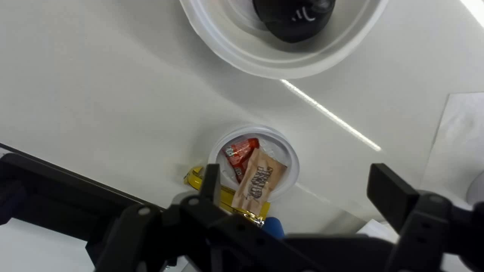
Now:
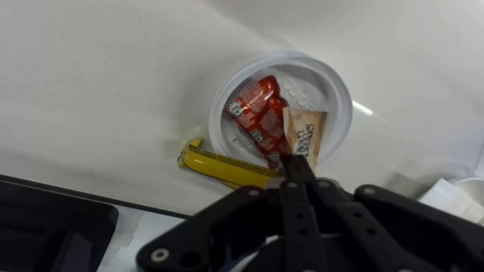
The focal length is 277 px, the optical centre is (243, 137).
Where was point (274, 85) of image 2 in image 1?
[256, 143]
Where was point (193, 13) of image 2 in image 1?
[210, 96]
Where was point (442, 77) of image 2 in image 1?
[376, 150]
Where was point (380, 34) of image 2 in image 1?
[330, 119]
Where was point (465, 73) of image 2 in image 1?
[394, 149]
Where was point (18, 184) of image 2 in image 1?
[86, 179]
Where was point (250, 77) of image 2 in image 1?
[241, 135]
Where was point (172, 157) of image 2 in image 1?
[181, 175]
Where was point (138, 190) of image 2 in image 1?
[157, 195]
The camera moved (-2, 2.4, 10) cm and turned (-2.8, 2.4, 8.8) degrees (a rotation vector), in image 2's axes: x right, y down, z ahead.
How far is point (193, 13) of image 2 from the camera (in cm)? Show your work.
In image 1: (210, 96)
Lens distortion: small
With the camera's turn undone = (210, 96) rotated by (2.8, -2.4, -8.8) degrees = (191, 88)
Parallax in y = 88 - 13 = 75 px
Pixels from centre = 88 - 137 = -49 px
Depth = (focal length * move down - pixels from centre * move ahead) / parallax = (277 * 2.4 - (-49) * 10) / 75 = (664.8 - (-490)) / 75 = 1154.8 / 75 = 15.4 cm
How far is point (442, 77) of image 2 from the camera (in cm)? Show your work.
In image 1: (376, 150)
Lens distortion: small
With the camera's turn undone = (376, 150) rotated by (2.8, -2.4, -8.8) degrees = (362, 117)
Parallax in x = 362 - 442 = -80 px
Pixels from centre = 362 - 243 = 119 px
Depth = (focal length * move right - pixels from centre * move ahead) / parallax = (277 * (-2) - 119 * 10) / (-80) = (-554 - 1190) / (-80) = -1744 / (-80) = 21.8 cm
